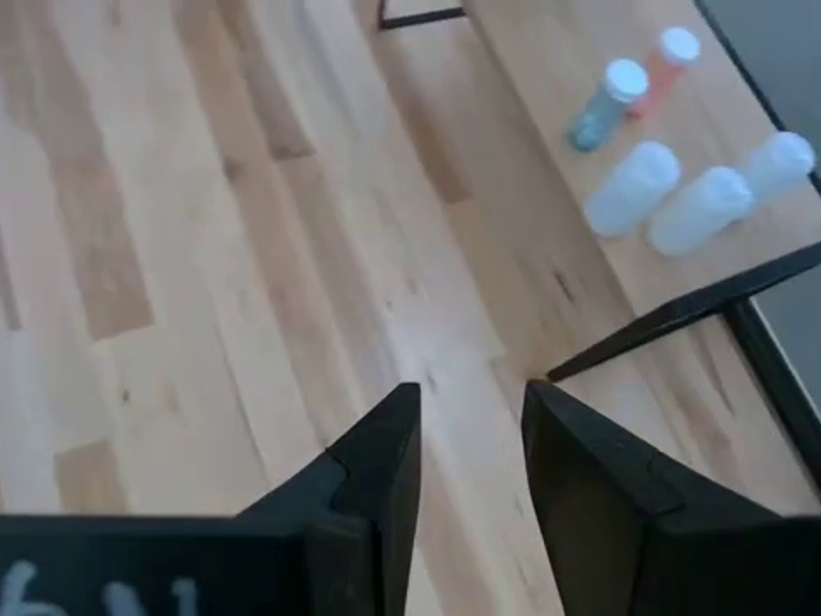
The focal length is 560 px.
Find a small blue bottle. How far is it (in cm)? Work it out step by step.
Position in the image: (625, 86)
Endpoints: (583, 150), (635, 64)
Apparent span = √((635 − 583)² + (150 − 64)²) = 100 px
Real span ≈ 6.3 cm
Depth = focal length × real span / apparent span = 560 × 6.3 / 100 = 35.3 cm
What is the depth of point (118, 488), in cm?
39.3
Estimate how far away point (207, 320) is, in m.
0.446
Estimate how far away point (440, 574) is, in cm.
41.7
